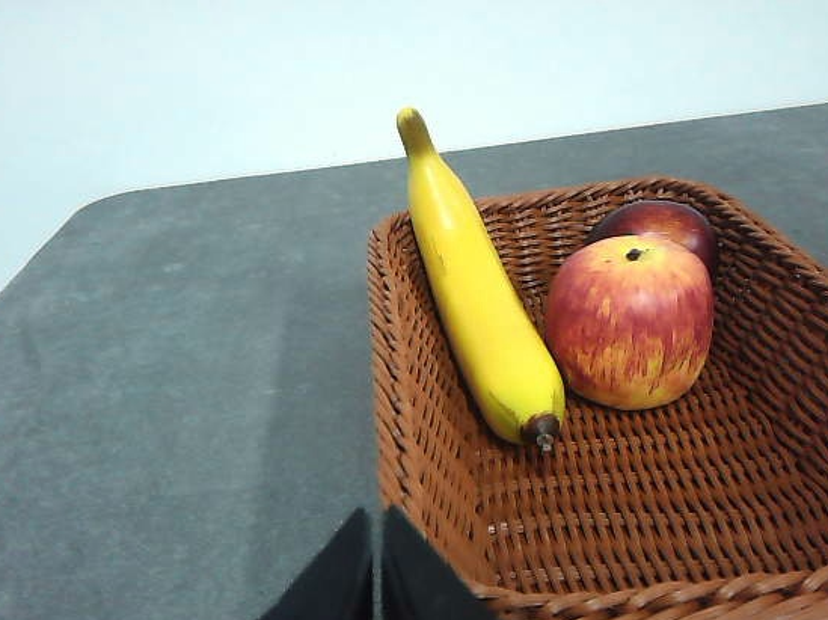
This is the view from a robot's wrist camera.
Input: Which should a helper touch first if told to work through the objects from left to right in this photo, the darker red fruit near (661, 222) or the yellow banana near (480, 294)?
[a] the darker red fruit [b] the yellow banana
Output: b
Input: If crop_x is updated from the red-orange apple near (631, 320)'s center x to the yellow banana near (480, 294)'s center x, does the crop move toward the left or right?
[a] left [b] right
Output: a
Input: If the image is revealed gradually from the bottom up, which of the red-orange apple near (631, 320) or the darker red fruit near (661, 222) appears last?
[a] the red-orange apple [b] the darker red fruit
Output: b
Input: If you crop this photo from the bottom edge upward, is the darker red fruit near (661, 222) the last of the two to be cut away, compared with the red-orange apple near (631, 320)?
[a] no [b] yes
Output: b
